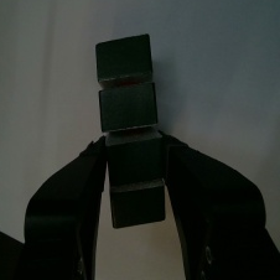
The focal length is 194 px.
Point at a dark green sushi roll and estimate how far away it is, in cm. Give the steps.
Location: (126, 100)
Edges: (100, 110), (155, 103)
Apparent size = √((155 - 100)² + (110 - 103)²) = 55 px
Physical size ≈ 3.2 cm
Distance from the camera = focal length × physical size / apparent size = 194 × 3.2 / 55 = 11.3 cm
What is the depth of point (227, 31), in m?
0.149
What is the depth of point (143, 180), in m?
0.109
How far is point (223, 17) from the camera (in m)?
0.148
